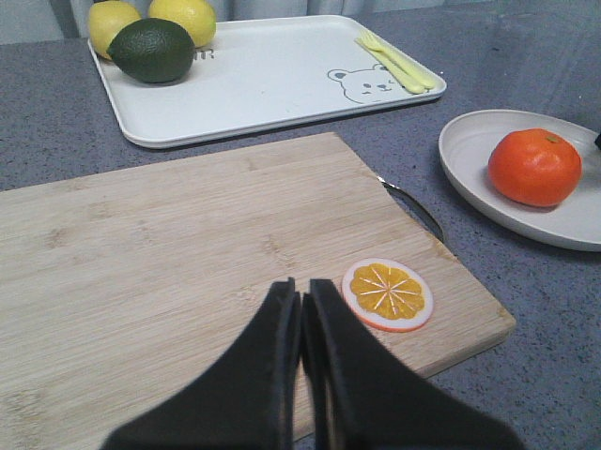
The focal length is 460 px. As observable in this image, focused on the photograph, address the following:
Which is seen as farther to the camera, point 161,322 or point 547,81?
point 547,81

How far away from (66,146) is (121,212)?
122mm

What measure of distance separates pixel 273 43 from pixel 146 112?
240mm

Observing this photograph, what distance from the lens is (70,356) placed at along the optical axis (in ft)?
0.82

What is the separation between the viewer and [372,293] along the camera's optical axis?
0.983 ft

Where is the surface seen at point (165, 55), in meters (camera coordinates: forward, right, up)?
(0.474, -0.139, 0.152)

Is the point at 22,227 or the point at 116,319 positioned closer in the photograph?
the point at 116,319

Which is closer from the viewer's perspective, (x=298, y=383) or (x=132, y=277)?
(x=298, y=383)

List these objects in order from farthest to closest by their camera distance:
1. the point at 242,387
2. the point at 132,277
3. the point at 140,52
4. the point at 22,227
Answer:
1. the point at 140,52
2. the point at 22,227
3. the point at 132,277
4. the point at 242,387

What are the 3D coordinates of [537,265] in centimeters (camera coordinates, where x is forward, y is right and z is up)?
(35.1, 17.9, -4.7)

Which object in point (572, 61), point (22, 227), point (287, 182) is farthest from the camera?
point (572, 61)

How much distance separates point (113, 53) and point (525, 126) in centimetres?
43.4

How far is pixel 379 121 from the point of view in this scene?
498 millimetres

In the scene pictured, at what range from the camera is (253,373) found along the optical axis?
0.250 feet

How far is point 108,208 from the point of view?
33.9 cm

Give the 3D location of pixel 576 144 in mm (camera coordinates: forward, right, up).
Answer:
(473, 280, 60)

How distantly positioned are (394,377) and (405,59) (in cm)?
58.2

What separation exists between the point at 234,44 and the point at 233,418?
1.992 feet

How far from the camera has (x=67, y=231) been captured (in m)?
0.32

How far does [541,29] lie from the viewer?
0.80m

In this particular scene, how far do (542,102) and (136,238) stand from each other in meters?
0.51

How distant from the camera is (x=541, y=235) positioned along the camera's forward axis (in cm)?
35.7

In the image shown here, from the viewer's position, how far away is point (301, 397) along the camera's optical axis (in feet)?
0.69
